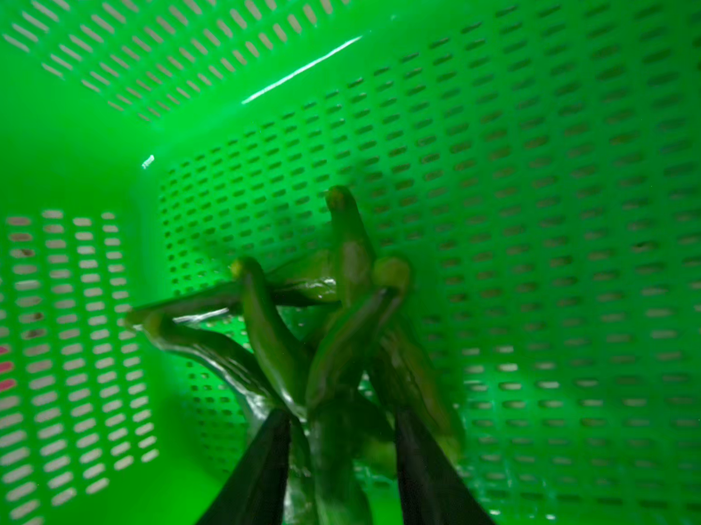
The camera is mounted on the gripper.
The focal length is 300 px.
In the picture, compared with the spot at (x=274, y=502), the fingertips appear higher.
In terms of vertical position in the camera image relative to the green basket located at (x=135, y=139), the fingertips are further down.
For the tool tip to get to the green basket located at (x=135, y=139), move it 12 centimetres to the left, 7 centimetres up and 12 centimetres forward.
